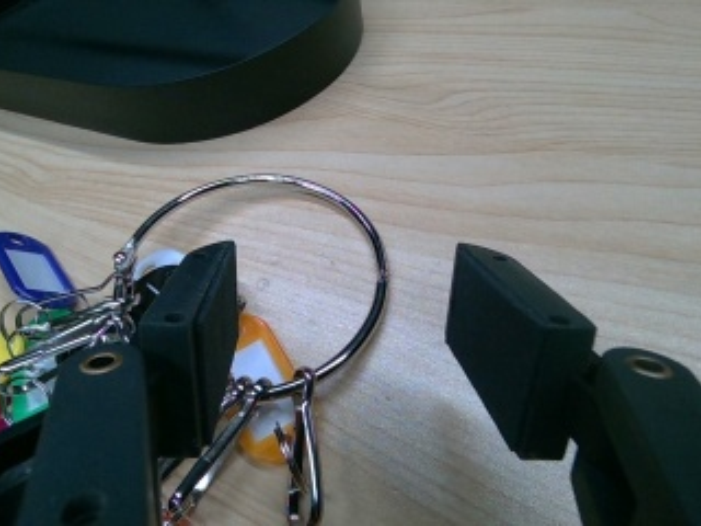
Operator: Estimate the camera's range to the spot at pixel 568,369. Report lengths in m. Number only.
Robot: 0.073
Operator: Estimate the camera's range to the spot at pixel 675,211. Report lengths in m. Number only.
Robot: 0.153
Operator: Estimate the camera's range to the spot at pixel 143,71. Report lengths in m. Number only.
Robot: 0.251
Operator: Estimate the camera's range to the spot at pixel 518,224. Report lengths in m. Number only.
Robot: 0.157
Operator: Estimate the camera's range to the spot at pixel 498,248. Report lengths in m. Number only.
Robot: 0.152
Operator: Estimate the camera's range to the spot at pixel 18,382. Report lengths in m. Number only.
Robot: 0.123
